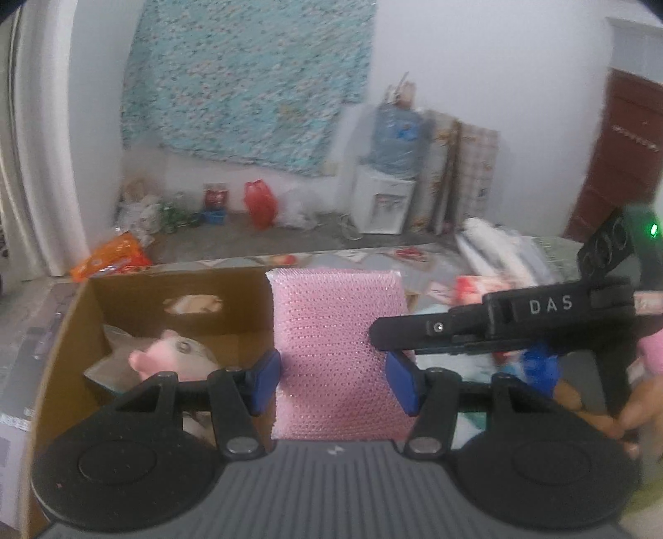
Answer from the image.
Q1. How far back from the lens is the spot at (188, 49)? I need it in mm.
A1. The camera is 1190 mm from the spot at (188, 49).

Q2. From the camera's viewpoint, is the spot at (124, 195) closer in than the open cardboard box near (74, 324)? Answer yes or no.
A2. No.

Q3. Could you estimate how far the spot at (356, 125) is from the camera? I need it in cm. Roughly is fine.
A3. 164 cm from the camera.

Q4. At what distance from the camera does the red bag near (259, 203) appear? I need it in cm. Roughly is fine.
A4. The depth is 169 cm.

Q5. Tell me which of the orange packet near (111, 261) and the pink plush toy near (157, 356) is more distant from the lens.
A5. The orange packet lies farther out.

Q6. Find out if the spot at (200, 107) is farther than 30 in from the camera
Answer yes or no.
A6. Yes.

